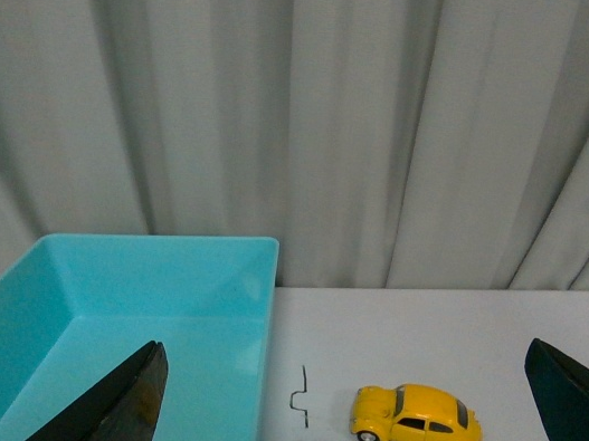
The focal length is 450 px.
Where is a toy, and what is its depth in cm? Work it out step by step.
Pixel: (412, 416)
Edges: (354, 407), (481, 431)
Size in the image = sqrt((481 - 354)^2 + (431 - 407)^2) = 129 px
Physical size: about 10.2 cm
Depth = focal length * physical size / size in the image = 450 * 10.2 / 129 = 35.6 cm
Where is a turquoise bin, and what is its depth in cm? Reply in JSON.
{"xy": [84, 299], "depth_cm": 48.5}
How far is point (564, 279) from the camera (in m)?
0.558
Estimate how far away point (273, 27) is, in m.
0.398
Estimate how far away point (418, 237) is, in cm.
50.9
